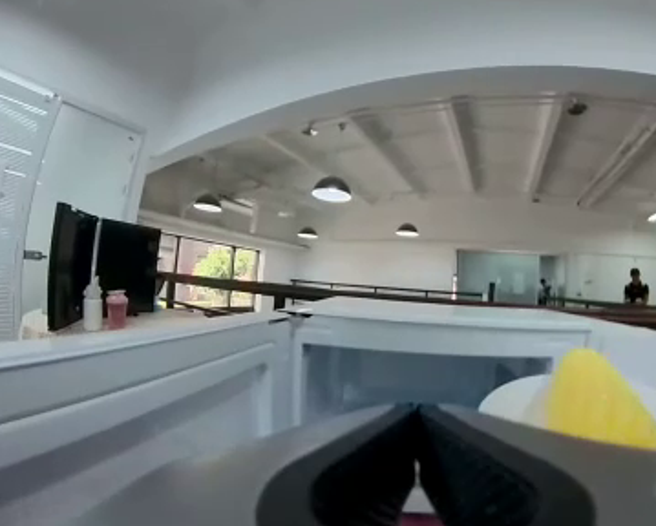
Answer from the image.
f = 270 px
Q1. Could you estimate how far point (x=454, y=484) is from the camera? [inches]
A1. around 2.8 in

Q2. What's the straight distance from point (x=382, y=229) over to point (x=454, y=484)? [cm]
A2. around 456.8 cm

